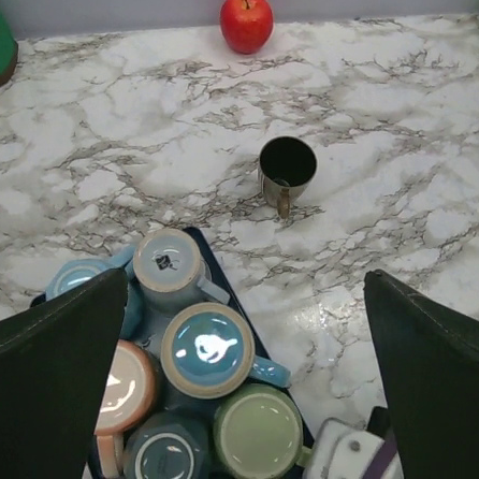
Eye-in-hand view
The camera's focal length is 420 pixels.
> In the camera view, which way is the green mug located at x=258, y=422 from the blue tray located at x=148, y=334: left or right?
Right
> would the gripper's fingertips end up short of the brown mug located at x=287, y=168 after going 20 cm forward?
Yep
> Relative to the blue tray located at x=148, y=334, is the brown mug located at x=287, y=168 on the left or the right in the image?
Right
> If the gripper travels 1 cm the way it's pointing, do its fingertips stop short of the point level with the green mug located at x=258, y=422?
Yep
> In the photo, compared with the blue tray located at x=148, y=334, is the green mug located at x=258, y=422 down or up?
Down
